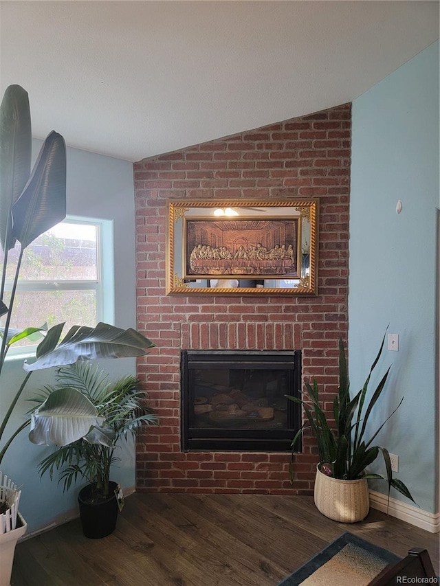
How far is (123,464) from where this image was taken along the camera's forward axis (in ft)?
8.91

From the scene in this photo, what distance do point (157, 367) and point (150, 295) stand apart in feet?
1.74

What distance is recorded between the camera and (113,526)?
90.1 inches

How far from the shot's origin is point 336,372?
267cm

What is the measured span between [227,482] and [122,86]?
263 cm

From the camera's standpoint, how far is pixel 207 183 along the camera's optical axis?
2693 mm

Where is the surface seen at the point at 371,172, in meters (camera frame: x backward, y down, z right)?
(-2.49, -0.80, 1.00)

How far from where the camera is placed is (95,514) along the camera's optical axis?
2.21 m

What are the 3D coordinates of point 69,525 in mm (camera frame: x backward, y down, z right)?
(-2375, 1472, -949)

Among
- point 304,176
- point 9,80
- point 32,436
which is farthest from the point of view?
point 304,176

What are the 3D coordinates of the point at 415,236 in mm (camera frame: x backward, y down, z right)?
(-2252, -338, 1172)

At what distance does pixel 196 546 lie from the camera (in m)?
2.16

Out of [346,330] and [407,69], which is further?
[346,330]

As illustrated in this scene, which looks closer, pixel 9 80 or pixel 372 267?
pixel 9 80

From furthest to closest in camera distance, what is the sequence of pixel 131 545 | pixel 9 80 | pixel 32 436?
pixel 131 545
pixel 9 80
pixel 32 436

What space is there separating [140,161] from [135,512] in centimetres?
244

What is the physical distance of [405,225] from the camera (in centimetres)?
230

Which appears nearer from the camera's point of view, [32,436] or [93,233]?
[32,436]

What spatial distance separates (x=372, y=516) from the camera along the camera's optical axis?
2.40m

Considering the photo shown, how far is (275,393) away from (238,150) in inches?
70.4

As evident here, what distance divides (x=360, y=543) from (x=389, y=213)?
6.47 feet

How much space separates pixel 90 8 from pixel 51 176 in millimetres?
658

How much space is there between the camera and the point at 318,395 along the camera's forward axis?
2.70 metres
